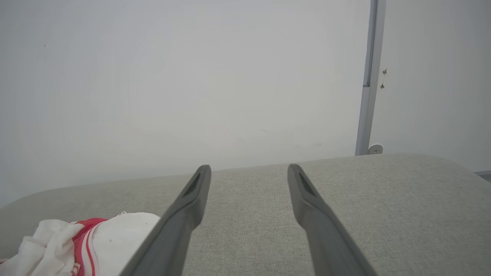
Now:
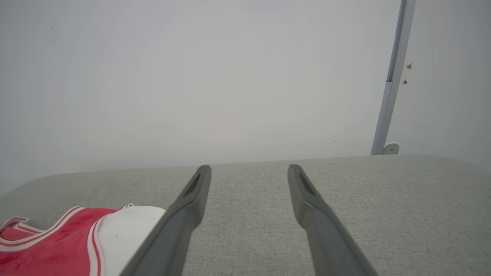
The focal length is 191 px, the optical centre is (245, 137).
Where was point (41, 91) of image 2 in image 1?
[34, 108]
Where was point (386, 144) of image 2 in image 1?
[370, 145]
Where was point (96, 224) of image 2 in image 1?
[90, 231]
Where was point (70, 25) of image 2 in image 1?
[63, 44]
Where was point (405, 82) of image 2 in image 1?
[382, 86]
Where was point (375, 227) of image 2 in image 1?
[352, 220]
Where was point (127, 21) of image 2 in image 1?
[118, 39]
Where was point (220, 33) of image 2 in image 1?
[206, 47]
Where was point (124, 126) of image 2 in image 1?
[116, 139]
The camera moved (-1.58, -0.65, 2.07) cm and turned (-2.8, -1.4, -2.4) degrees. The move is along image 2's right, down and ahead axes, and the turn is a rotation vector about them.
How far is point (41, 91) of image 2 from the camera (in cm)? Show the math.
In image 1: (34, 108)
Lens distortion: too large to triangulate
Estimated depth ≈ 50.7 cm
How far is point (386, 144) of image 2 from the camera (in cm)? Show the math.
In image 1: (370, 145)
Lens distortion: small
Corrected for the turn = (370, 145) rotated by (2.8, 1.4, 2.4) degrees = (376, 141)
Shift in x = 376 − 386 = -10 px
Pixels from centre = 376 − 245 = 131 px
Depth = (focal length × move right − pixels from centre × move ahead) / shift = (191 × (-1.58) − 131 × 2.07) / (-10) = (-301.78 − 271.17) / (-10) = -572.95 / (-10) = 57.3 cm
